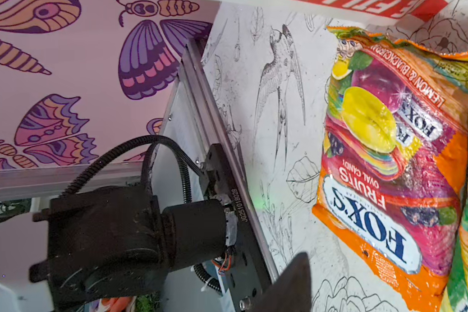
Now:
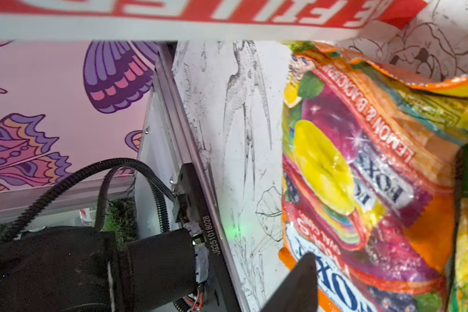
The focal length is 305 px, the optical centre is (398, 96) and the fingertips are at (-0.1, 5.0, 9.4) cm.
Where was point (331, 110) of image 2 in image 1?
[379, 76]
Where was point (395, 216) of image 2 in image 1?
[428, 147]
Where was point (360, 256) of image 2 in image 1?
[397, 183]
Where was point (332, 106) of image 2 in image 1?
[380, 73]
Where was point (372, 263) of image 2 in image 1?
[407, 186]
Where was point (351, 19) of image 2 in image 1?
[397, 12]
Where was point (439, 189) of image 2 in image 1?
[460, 126]
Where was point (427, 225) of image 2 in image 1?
[450, 153]
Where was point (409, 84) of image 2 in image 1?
[441, 55]
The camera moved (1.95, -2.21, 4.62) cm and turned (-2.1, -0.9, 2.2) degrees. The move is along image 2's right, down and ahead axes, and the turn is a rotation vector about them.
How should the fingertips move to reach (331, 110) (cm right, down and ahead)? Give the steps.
Match in image 1: (379, 76)
Lens distortion: small
Without the rotation = (379, 76) rotated by (2.1, 0.9, -2.2) degrees = (383, 65)
Disparity in x = 383 − 331 = 52 px
Pixels from centre = 383 − 398 = -15 px
Depth = (focal length × move right − pixels from centre × move ahead) / disparity = (305 × 1.95 − (-15) × 4.62) / 52 = (594.75 − (-69.3)) / 52 = 664.05 / 52 = 12.8 cm
Right of the camera = (x − centre x) × depth / focal length = (331 − 398) × 12.8 / 305 = -2.8 cm
Down from the camera = (y − centre y) × depth / focal length = (110 − 96) × 12.8 / 305 = 0.6 cm
Offset = (right, down, depth) − fingertips = (-2.8, 0.6, 12.8) − (-0.1, 5.0, 9.4) = (-2.7, -4.4, 3.4) cm
Between the fingers? no
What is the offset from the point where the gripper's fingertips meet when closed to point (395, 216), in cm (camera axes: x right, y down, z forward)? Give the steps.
Match in image 1: (428, 147)
Lens distortion: small
Without the rotation = (428, 147) rotated by (2.1, 0.9, -2.2) degrees = (434, 134)
Disparity in y = 134 − 216 = -82 px
Pixels from centre = 134 − 96 = 38 px
Depth = (focal length × move down − pixels from centre × move ahead) / disparity = (305 × (-2.21) − 38 × 4.62) / (-82) = (-674.05 − 175.56) / (-82) = -849.61 / (-82) = 10.4 cm
Right of the camera ≈ -0.1 cm
Down from the camera ≈ 3.8 cm
Offset = (right, down, depth) − fingertips = (-0.1, 3.8, 10.4) − (-0.1, 5.0, 9.4) = (0.0, -1.2, 1.0) cm
Between the fingers? maybe
